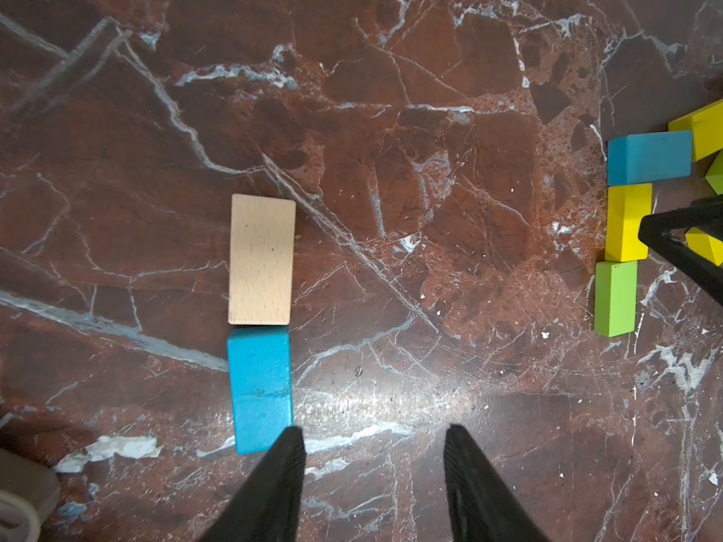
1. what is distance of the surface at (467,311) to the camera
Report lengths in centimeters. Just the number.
19.8
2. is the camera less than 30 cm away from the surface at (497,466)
yes
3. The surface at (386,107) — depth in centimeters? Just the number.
17.0
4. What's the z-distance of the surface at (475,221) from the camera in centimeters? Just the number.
19.1
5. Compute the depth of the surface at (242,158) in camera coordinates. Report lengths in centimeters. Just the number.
15.8
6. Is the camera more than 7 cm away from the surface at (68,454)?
yes
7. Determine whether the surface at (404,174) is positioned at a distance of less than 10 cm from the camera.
no
